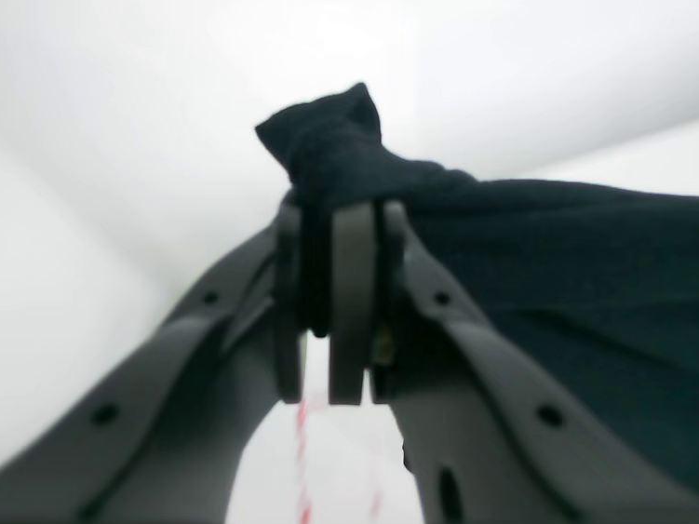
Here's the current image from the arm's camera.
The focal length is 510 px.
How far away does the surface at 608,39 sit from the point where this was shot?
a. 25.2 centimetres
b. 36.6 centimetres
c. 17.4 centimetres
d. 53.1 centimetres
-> d
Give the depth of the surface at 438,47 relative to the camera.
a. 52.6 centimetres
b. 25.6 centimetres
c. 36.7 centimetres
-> a
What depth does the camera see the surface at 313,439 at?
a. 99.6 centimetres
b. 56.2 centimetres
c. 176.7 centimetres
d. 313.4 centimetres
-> b
